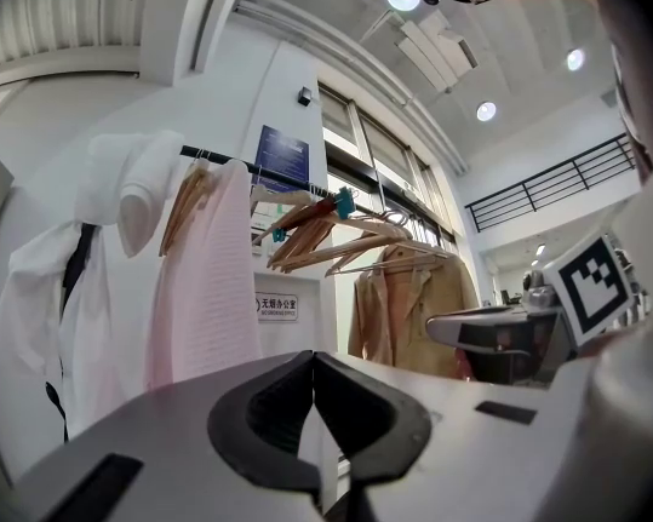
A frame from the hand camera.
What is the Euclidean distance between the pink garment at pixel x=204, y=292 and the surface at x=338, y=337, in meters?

Approximately 0.79 m.

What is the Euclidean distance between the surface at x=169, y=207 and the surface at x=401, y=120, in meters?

Approximately 4.23 m.

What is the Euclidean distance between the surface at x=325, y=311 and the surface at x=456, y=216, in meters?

Approximately 3.82 m.

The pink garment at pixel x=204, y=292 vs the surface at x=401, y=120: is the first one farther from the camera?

no

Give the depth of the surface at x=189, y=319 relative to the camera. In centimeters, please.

About 11 cm.

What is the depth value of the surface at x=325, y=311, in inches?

I'd say 31 in.

